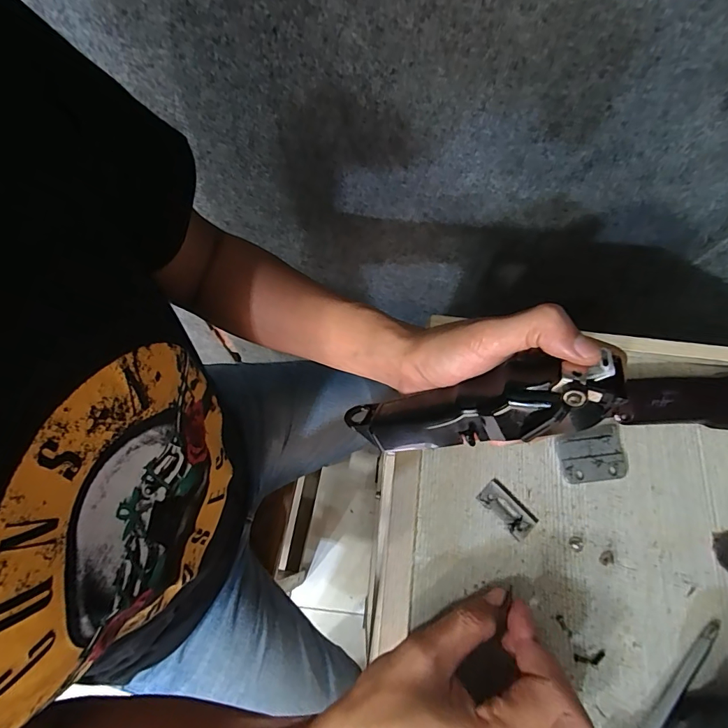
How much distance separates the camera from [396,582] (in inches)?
21.32

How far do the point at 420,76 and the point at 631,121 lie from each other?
213mm

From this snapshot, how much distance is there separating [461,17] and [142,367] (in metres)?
0.36

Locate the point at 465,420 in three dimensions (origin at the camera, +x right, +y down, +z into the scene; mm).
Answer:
(61, 34, 256)

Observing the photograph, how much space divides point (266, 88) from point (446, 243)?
0.30 meters

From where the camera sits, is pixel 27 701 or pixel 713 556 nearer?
pixel 27 701

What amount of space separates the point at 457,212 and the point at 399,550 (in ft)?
1.45

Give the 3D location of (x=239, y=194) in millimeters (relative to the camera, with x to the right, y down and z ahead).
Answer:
(-163, -222, 558)

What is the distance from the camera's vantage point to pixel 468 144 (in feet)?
1.47

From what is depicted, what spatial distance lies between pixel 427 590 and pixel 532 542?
0.08m

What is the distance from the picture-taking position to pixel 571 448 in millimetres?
313

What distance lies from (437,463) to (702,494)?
190mm

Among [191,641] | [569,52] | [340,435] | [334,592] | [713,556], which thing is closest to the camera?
[713,556]

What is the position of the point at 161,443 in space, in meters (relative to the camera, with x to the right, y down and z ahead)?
(-0.145, 0.057, 0.303)

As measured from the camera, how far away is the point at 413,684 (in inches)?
8.82

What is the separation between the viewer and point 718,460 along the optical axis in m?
0.31

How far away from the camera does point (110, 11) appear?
36.4cm

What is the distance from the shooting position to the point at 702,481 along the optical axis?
1.012 feet

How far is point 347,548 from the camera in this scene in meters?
1.11

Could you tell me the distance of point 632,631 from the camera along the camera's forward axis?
0.902 feet

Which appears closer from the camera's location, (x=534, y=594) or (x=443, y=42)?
(x=534, y=594)

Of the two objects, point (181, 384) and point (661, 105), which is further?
point (661, 105)

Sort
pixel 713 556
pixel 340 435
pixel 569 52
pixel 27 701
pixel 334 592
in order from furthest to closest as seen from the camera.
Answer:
1. pixel 334 592
2. pixel 340 435
3. pixel 569 52
4. pixel 713 556
5. pixel 27 701
